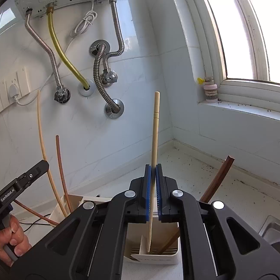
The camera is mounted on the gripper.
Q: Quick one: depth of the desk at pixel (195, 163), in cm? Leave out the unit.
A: 45.0
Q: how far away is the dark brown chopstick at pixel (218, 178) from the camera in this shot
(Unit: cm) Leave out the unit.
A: 11.2
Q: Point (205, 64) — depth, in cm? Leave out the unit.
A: 34.2
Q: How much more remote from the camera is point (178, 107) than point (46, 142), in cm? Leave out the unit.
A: 12.5
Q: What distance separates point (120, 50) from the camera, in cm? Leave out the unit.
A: 31.0
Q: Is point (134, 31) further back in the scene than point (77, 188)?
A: No
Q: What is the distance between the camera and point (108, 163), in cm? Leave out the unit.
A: 47.4
